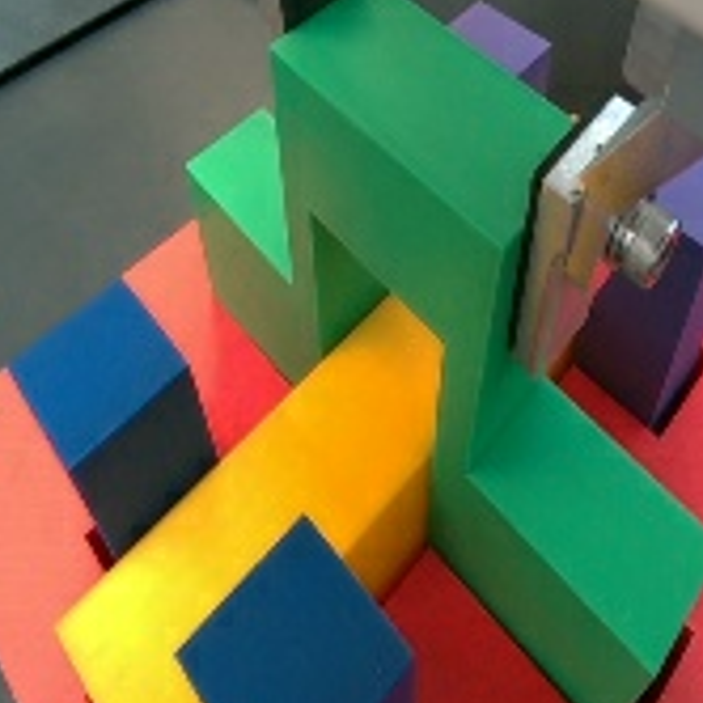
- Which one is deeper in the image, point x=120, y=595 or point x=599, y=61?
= point x=599, y=61
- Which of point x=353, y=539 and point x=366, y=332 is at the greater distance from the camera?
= point x=366, y=332
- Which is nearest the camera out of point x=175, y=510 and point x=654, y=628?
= point x=654, y=628
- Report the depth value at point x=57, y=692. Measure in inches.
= 7
